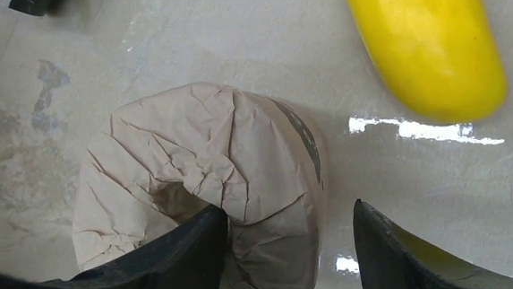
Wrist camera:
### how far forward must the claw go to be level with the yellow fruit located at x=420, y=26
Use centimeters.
7.6

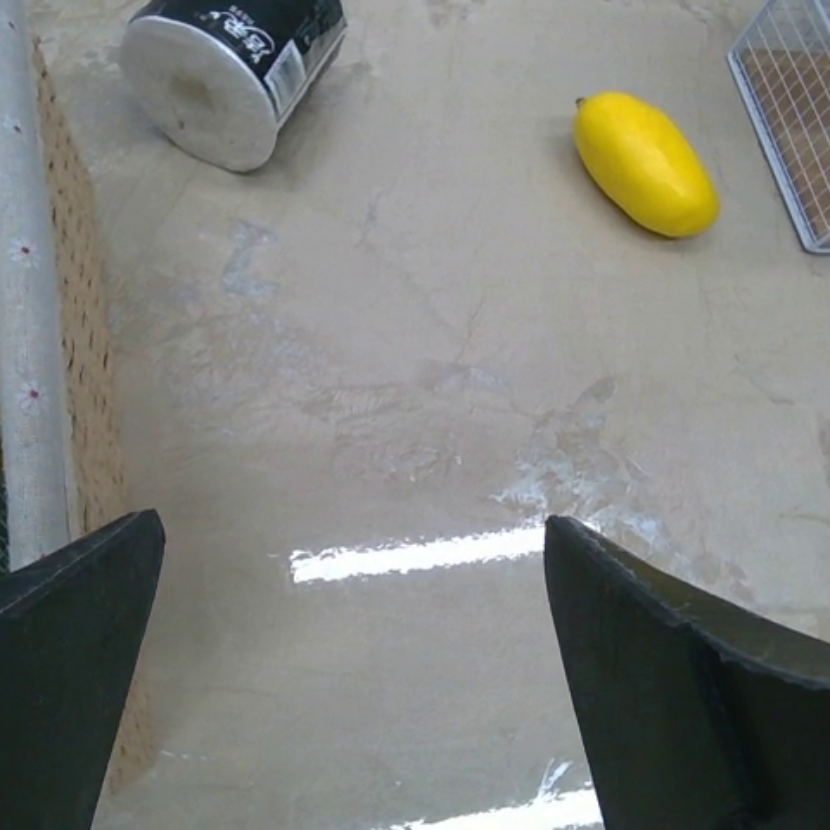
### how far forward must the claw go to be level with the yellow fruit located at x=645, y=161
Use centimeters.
33.8

